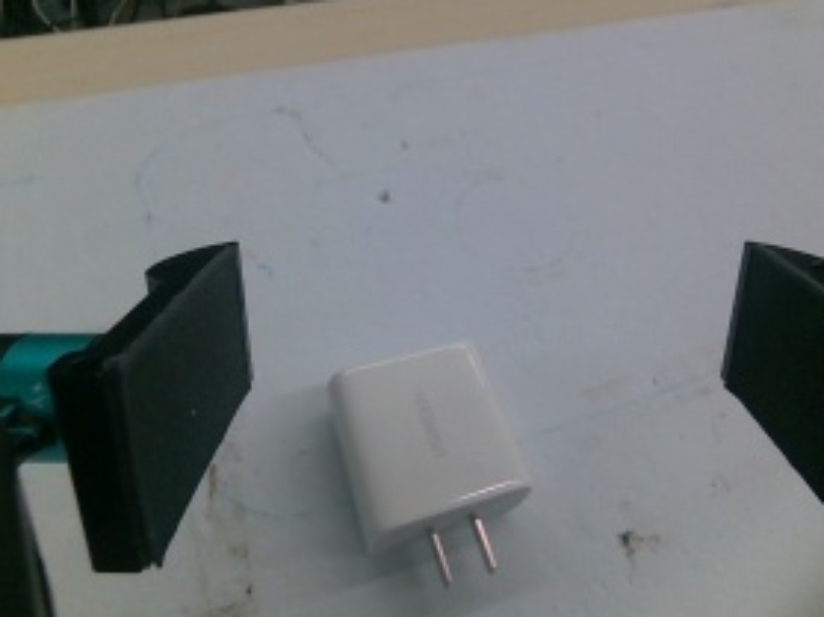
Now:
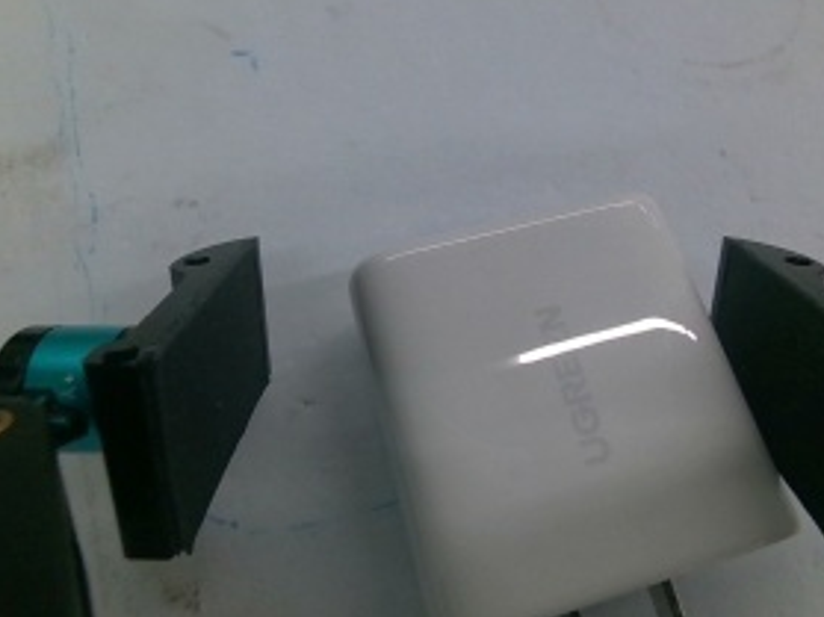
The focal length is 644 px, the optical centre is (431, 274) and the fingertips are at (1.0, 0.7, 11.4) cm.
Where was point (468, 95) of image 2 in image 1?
[389, 288]
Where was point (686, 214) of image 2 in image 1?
[504, 349]
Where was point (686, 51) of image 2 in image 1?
[508, 262]
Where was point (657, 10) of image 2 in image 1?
[493, 239]
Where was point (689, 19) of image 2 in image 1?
[510, 244]
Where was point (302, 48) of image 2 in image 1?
[297, 264]
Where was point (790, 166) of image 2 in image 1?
[560, 324]
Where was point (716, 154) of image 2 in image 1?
[522, 319]
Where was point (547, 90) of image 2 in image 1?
[432, 284]
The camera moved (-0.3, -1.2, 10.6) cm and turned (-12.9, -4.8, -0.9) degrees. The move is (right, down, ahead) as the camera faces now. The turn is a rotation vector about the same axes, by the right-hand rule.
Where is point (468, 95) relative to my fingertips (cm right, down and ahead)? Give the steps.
Match in image 1: (389, 288)
Lens distortion: small
With the camera's turn undone = (389, 288) rotated by (12.9, 4.8, 0.9) degrees = (444, 141)
Shift in y = 141 - 95 = 46 px
Pixels from centre = 141 - 274 = -133 px
Depth = (focal length · move down - pixels from centre · move ahead) / shift = (644 · (-1.2) - (-133) · 10.6) / 46 = (-772.8 - (-1409.8)) / 46 = 637 / 46 = 13.8 cm
Right of the camera = (x - centre x) · depth / focal length = (468 - 431) · 13.8 / 644 = 0.8 cm
Down from the camera = (y - centre y) · depth / focal length = (95 - 274) · 13.8 / 644 = -3.8 cm
Offset = (right, down, depth) - fingertips = (0.8, -3.8, 13.8) - (1.0, 0.7, 11.4) = (-0.2, -4.5, 2.4) cm
Would the fingertips close on that exact spot? no
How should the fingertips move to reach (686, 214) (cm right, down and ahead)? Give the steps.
Match in image 1: (504, 349)
Lens distortion: small
With the camera's turn undone = (504, 349) rotated by (12.9, 4.8, 0.9) degrees = (559, 205)
Shift in x = 559 - 686 = -127 px
Pixels from centre = 559 - 431 = 128 px
Depth = (focal length · move right - pixels from centre · move ahead) / shift = (644 · (-0.3) - 128 · 10.6) / (-127) = (-193.2 - 1356.8) / (-127) = -1550 / (-127) = 12.2 cm
Right of the camera = (x - centre x) · depth / focal length = (686 - 431) · 12.2 / 644 = 4.8 cm
Down from the camera = (y - centre y) · depth / focal length = (214 - 274) · 12.2 / 644 = -1.1 cm
Offset = (right, down, depth) - fingertips = (4.8, -1.1, 12.2) - (1.0, 0.7, 11.4) = (3.8, -1.8, 0.8) cm
Would the fingertips close on that exact spot? maybe
